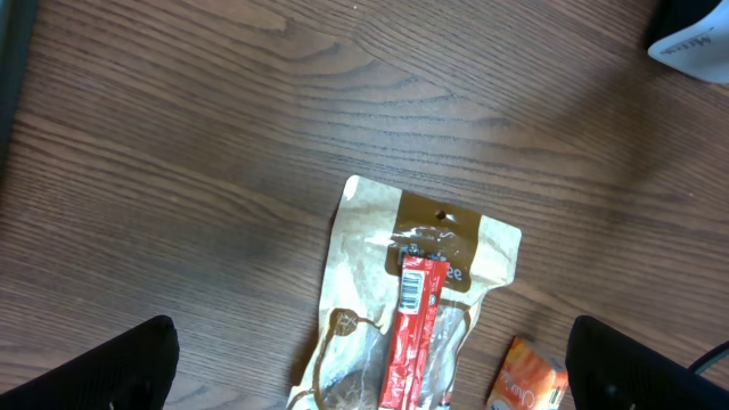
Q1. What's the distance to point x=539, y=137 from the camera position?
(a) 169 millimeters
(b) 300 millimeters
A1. b

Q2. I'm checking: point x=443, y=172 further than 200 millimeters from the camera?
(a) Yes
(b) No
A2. a

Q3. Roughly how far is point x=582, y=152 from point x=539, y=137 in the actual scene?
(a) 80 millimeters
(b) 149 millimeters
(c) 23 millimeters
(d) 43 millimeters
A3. d

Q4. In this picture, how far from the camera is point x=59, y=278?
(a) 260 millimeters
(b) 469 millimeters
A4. a

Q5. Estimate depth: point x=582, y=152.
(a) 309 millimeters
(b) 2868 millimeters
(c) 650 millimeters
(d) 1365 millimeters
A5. a

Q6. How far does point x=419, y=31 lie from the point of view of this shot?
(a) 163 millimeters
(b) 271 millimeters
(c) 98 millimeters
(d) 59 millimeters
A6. b

